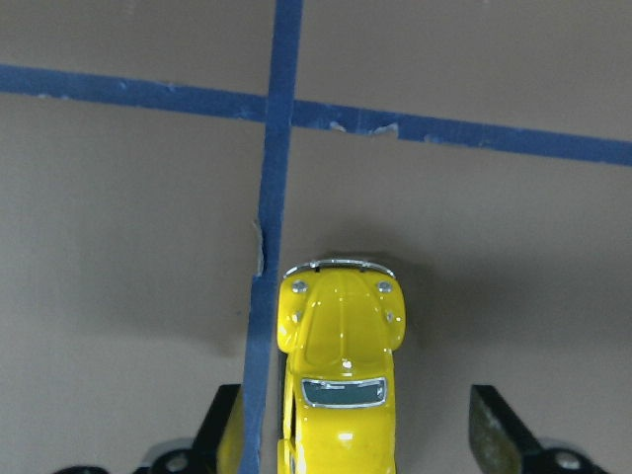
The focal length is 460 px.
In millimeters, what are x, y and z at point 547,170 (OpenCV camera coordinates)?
(92, -27, 185)

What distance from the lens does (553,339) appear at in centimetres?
19.6

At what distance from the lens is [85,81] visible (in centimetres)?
16.7

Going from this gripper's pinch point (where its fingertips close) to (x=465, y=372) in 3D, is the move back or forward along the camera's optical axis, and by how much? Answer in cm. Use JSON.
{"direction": "forward", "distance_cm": 3.4}

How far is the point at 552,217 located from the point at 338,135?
95 millimetres

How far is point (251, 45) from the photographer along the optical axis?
6.66 inches

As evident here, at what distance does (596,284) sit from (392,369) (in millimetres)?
102

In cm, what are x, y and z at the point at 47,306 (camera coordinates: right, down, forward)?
(-10.6, 2.7, 17.7)

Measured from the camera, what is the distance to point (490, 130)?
0.180m

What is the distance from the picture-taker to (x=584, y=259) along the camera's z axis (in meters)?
0.191

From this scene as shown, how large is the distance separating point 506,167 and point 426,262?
50 millimetres

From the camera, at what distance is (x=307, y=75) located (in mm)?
172

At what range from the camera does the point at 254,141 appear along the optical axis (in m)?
0.174

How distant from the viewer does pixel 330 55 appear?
0.172m

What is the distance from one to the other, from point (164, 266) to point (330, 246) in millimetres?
65

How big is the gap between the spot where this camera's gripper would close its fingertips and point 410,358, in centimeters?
4.1

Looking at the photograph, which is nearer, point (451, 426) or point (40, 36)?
point (40, 36)

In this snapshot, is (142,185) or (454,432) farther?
(454,432)

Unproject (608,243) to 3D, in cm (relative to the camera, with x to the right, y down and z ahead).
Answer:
(12.1, 0.3, 19.1)

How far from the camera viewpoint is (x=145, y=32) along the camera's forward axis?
0.166m

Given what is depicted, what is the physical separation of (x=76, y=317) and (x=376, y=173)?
0.131 meters

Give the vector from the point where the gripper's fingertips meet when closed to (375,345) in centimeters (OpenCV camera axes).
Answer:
(0.7, -2.1, -0.4)

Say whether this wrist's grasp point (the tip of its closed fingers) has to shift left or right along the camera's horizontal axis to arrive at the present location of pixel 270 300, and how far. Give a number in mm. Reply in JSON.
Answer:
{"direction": "left", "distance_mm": 32}

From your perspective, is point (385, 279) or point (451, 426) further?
point (451, 426)
